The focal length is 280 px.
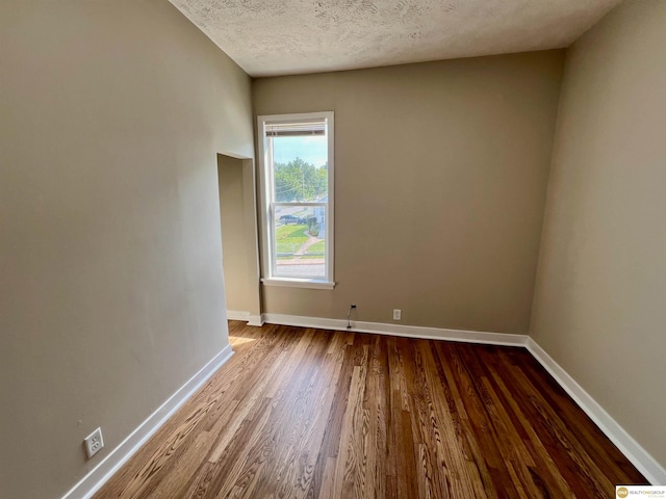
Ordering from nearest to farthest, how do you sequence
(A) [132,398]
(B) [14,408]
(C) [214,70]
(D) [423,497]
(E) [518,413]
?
(B) [14,408] < (D) [423,497] < (A) [132,398] < (E) [518,413] < (C) [214,70]

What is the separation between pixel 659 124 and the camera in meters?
1.51

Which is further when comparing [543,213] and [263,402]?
[543,213]

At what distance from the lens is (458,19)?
76.7 inches

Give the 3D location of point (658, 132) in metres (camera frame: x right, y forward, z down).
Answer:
(1.75, 1.51, -0.63)

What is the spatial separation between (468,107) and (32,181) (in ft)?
9.85

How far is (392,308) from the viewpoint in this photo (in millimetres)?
3023

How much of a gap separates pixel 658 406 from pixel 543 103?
2.30 metres

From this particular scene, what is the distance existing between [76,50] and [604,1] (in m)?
2.96

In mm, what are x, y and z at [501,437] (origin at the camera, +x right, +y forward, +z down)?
(1039, 1735, 1161)

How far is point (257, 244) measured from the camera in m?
3.16

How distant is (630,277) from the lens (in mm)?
1659

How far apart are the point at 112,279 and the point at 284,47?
214 centimetres

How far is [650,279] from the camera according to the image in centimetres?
152

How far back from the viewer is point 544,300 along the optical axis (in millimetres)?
2527

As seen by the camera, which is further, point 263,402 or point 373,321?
point 373,321

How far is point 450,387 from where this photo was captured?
2213 mm

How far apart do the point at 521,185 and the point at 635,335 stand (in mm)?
1440

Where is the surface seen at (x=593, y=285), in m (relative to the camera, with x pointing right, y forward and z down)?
(1.81, 1.95, 0.25)

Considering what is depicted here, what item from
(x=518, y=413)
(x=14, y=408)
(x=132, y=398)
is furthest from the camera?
(x=518, y=413)

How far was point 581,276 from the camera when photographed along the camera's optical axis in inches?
81.7

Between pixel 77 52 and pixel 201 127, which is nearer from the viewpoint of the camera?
pixel 77 52

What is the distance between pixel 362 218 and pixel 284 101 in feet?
4.77
